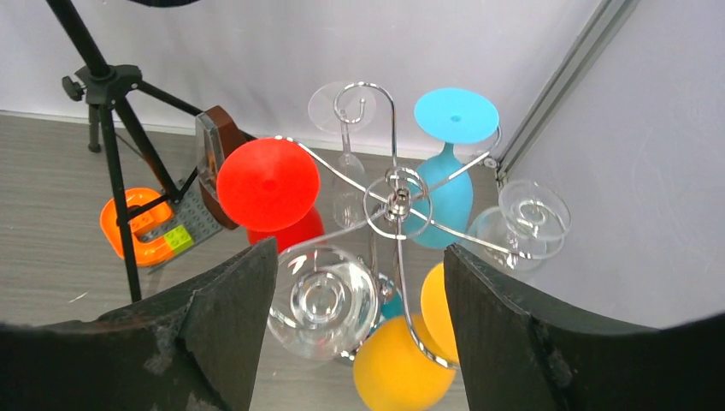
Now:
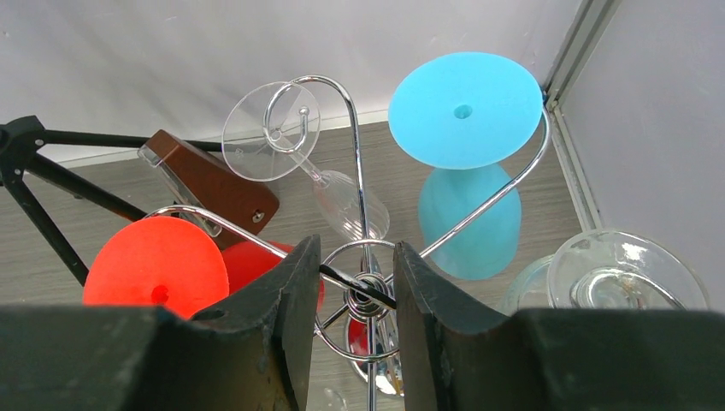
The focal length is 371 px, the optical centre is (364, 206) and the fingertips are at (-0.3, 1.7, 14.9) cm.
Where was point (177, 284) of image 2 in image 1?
[285, 180]
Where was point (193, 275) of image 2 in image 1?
[298, 176]
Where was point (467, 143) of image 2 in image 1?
[456, 131]
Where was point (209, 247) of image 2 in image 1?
[310, 162]
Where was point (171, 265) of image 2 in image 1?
[281, 169]
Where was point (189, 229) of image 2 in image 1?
[297, 150]
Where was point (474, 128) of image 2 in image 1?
[461, 126]
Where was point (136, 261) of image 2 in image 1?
[256, 163]
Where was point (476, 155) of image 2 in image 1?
[461, 137]
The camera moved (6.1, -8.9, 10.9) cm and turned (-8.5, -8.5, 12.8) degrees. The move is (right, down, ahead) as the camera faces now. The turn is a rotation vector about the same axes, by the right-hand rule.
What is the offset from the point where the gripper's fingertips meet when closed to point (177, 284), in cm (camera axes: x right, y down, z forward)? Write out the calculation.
In image 1: (285, 180)
Lens distortion: small
Without the rotation = (285, 180) rotated by (8.5, 8.5, -12.8) degrees = (330, 137)
Shift in x = 330 − 177 = 153 px
Pixels from centre = 330 − 364 = -34 px
Depth = (focal length × move right − pixels from centre × move ahead) ÷ shift = (371 × 6.1 − (-34) × 10.9) ÷ 153 = (2263.1 − (-370.6)) ÷ 153 = 2633.7 ÷ 153 = 17.2 cm
Right of the camera = (x − centre x) × depth ÷ focal length = (177 − 364) × 17.2 ÷ 371 = -8.7 cm
Down from the camera = (y − centre y) × depth ÷ focal length = (284 − 206) × 17.2 ÷ 371 = 3.6 cm
Offset = (right, down, depth) − fingertips = (-8.7, 3.6, 17.2) − (-0.3, 1.7, 14.9) = (-8.4, 1.9, 2.3) cm
Between the fingers? no
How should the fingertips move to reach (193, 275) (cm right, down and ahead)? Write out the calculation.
In image 1: (298, 176)
Lens distortion: small
Without the rotation = (298, 176) rotated by (8.5, 8.5, -12.8) degrees = (341, 130)
Shift in x = 341 − 193 = 148 px
Pixels from centre = 341 − 364 = -23 px
Depth = (focal length × move right − pixels from centre × move ahead) ÷ shift = (371 × 6.1 − (-23) × 10.9) ÷ 148 = (2263.1 − (-250.7)) ÷ 148 = 2513.8 ÷ 148 = 17.0 cm
Right of the camera = (x − centre x) × depth ÷ focal length = (193 − 364) × 17.0 ÷ 371 = -7.8 cm
Down from the camera = (y − centre y) × depth ÷ focal length = (275 − 206) × 17.0 ÷ 371 = 3.2 cm
Offset = (right, down, depth) − fingertips = (-7.8, 3.2, 17.0) − (-0.3, 1.7, 14.9) = (-7.5, 1.5, 2.1) cm
Between the fingers? no
